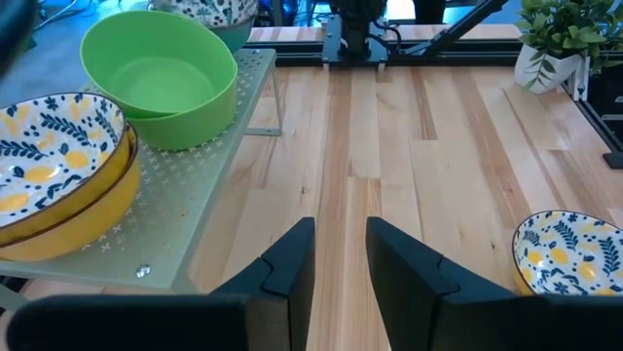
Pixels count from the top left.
**Sorting the image centre and the yellow lemon-patterned mini bowl at (83, 227) by x ascending, which comes first, the object or the centre?**
the object

**To centre the yellow lemon-patterned mini bowl at (83, 227) in the shot, which way should the camera pan, right or left?**
left

